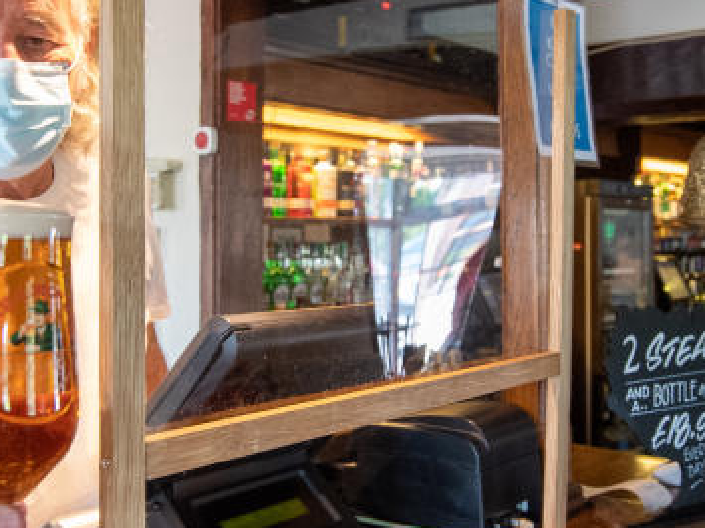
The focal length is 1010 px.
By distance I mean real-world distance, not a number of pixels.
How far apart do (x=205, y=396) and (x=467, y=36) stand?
3.10 feet

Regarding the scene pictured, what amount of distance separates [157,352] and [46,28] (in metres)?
0.62

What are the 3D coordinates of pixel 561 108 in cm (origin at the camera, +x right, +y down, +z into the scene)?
(32, -24, 156)

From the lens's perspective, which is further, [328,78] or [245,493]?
[328,78]

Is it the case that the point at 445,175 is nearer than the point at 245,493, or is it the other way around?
the point at 245,493

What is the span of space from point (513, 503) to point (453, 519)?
0.10 metres

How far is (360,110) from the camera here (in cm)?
162

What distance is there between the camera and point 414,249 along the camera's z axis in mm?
1522

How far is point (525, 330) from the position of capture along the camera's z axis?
1.76m

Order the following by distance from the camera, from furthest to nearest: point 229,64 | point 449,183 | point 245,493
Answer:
point 229,64 → point 449,183 → point 245,493

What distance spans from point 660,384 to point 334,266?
57 centimetres

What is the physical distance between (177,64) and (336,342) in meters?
1.43

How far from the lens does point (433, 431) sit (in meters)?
1.56

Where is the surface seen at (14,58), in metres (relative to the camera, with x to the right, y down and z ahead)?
(-0.44, -0.27, 1.30)

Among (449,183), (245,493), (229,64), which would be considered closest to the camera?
(245,493)

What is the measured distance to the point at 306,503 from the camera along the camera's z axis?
1.43m

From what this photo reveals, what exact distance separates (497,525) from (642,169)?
7.66 meters

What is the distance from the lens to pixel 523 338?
178 centimetres

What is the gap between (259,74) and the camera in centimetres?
232

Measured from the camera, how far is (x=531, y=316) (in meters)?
1.74

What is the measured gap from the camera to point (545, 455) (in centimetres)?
164

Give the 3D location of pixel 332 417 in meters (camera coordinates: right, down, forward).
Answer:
(-0.02, 0.16, 1.06)
